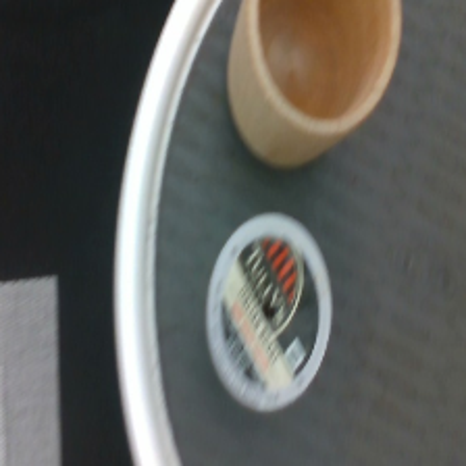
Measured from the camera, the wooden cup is 24.7 centimeters away.
